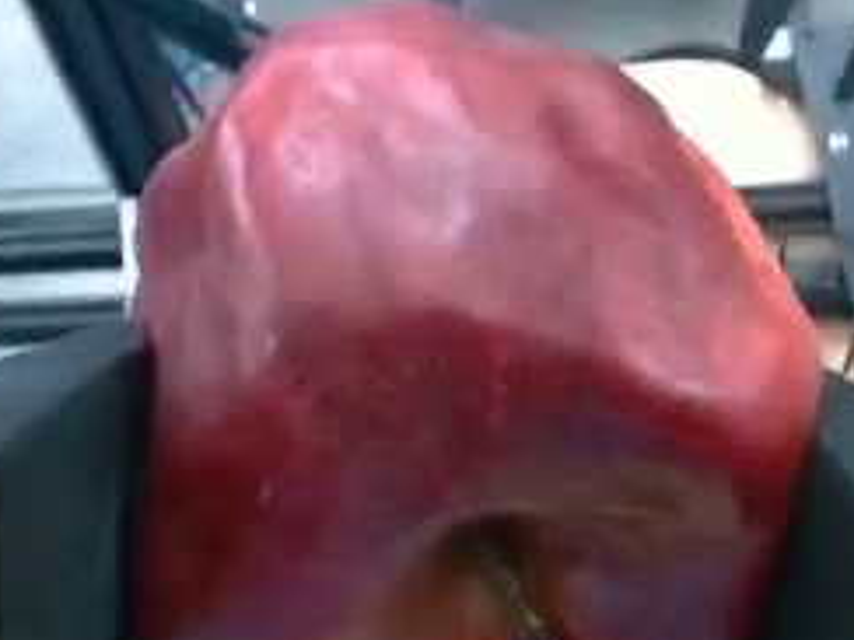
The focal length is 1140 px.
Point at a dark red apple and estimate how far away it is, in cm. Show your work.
Location: (467, 396)
Edges: (157, 387), (818, 393)
Size in pixels = sqrt((818 - 157)**2 + (393 - 387)**2) = 661 px
True size ~ 4.8 cm
Distance from the camera = focal length * true size / size in pixels = 1140 * 4.8 / 661 = 8.3 cm
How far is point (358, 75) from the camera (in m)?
0.088
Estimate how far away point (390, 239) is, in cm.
7.9
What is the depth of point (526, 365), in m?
0.076
